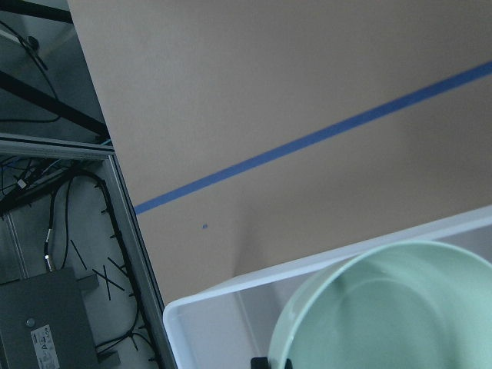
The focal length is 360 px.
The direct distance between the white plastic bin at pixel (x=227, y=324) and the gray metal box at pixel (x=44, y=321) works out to ninety-eight centimetres.
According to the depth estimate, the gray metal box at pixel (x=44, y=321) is one hundred nine centimetres from the camera.
